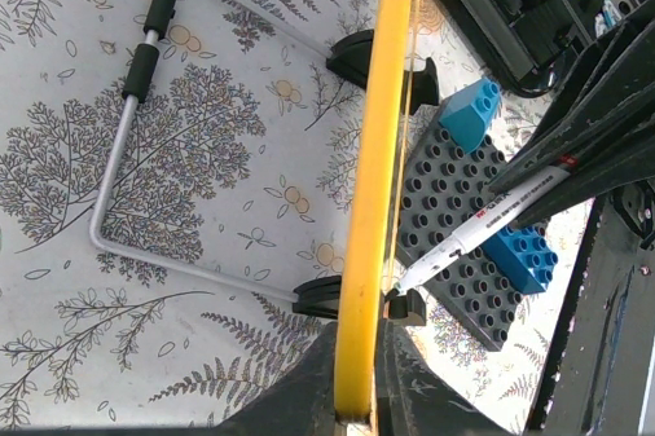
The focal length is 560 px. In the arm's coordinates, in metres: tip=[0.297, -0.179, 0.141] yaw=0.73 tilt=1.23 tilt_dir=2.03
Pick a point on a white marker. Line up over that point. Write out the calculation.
White marker: pixel (511, 202)
Going straight down, the gripper lands at: (192, 366)
Error right in the image ~ 0.066 m
Error up in the image ~ 0.055 m
Image right, in the arm's axes = (cos(yaw), sin(yaw)) = (cos(0.73), sin(0.73)) = (0.745, 0.667)
Image up, in the arm's axes = (-sin(yaw), cos(yaw)) = (-0.667, 0.745)
Move = error right * image right + error up * image up = 0.066 * (0.745, 0.667) + 0.055 * (-0.667, 0.745) = (0.012, 0.085) m
New position = tip + move = (0.297, -0.179) + (0.012, 0.085) = (0.309, -0.094) m
Distance to move = sqrt(0.012**2 + 0.085**2) = 0.086 m
Lined up before the move (within 0.02 m)? 0.086 >= 0.02, so no
